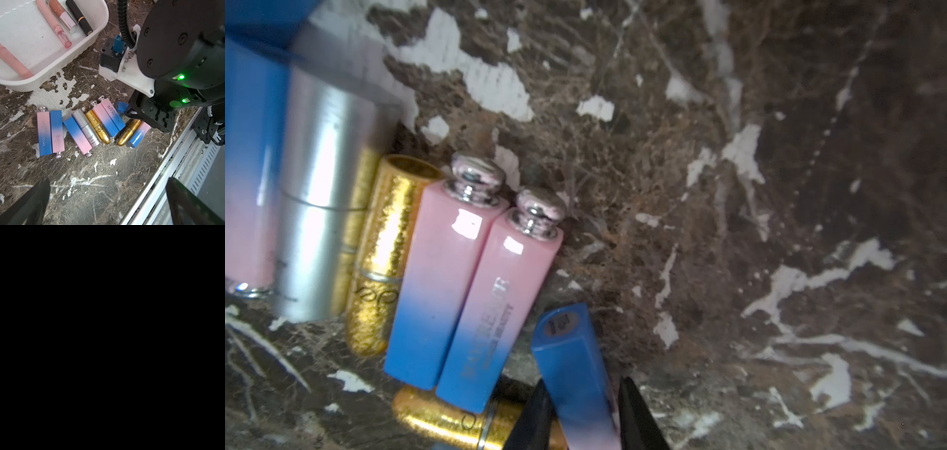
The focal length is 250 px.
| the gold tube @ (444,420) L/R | left |
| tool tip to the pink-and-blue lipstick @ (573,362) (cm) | 1.7 |
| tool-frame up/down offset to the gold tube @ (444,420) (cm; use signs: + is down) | 2.3 |
